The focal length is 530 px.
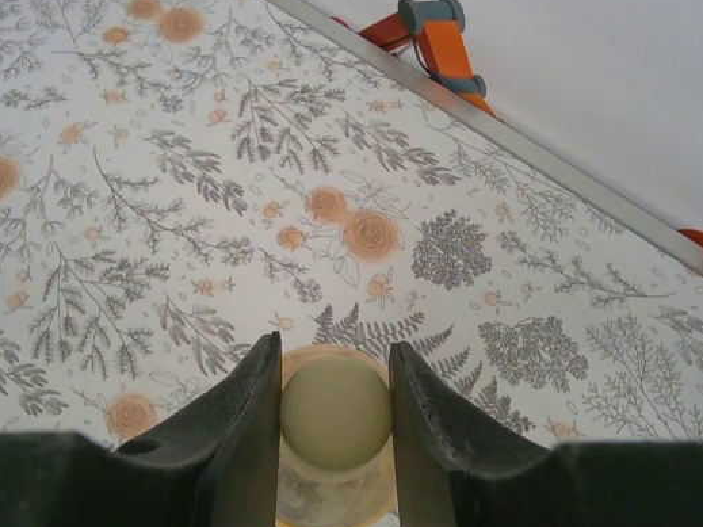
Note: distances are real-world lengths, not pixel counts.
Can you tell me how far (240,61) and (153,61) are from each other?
7.4cm

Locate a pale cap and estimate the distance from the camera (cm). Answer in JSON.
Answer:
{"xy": [333, 413], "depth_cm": 13.0}

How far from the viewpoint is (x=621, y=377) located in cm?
35.4

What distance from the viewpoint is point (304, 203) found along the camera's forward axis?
1.320ft

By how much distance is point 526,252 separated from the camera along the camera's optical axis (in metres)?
0.390

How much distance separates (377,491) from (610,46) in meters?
0.333

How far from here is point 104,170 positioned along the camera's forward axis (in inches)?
16.18

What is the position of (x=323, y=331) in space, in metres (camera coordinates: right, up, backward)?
(-0.019, -0.046, -0.362)

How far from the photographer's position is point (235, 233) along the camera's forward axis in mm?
391

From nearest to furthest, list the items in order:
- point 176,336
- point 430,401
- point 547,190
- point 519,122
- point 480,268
point 430,401 → point 176,336 → point 480,268 → point 547,190 → point 519,122

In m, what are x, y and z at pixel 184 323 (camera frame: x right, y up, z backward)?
(-0.114, -0.041, -0.363)

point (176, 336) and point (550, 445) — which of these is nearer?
point (550, 445)

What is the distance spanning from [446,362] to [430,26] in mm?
277

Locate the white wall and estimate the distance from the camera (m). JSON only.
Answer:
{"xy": [615, 69], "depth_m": 0.367}

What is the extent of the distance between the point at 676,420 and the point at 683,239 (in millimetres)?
147

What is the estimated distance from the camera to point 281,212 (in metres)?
0.399

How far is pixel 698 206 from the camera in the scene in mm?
402

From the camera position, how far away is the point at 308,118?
43.5cm

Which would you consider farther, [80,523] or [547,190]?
[547,190]
